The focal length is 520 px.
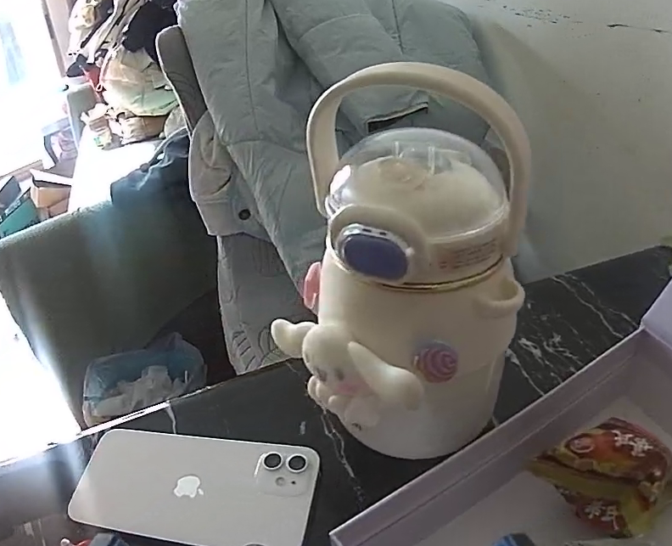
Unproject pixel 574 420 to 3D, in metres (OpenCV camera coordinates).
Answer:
(0.139, 0.079, 0.270)

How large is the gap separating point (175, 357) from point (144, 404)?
0.406 feet

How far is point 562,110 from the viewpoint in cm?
71.1

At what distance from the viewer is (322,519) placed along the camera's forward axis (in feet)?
0.831

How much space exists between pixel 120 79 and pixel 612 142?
190.4 cm

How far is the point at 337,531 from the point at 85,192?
1.788 meters

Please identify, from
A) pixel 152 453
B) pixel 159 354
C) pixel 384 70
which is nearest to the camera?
pixel 384 70

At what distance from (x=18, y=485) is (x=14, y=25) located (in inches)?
151.65

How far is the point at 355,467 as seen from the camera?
0.919 feet

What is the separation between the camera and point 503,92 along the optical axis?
83.0 centimetres

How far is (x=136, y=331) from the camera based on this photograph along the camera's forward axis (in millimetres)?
1088

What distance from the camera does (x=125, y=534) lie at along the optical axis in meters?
0.249

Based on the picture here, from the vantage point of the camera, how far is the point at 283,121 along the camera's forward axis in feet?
2.393

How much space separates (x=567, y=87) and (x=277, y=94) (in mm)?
418

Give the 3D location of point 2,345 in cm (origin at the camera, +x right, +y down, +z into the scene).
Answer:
(-124.4, 20.6, 165.5)

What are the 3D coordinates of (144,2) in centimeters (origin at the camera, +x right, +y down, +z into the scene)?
(-78.5, -122.4, 195.4)

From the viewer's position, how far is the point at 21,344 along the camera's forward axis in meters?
1.642

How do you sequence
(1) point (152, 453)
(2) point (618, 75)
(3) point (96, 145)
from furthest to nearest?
(3) point (96, 145)
(2) point (618, 75)
(1) point (152, 453)

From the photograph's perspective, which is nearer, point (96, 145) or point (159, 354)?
point (159, 354)

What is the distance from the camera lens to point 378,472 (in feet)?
0.908

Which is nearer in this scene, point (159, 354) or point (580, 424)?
point (580, 424)

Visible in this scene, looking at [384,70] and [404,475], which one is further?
[404,475]

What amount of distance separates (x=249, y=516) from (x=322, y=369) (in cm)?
9.3
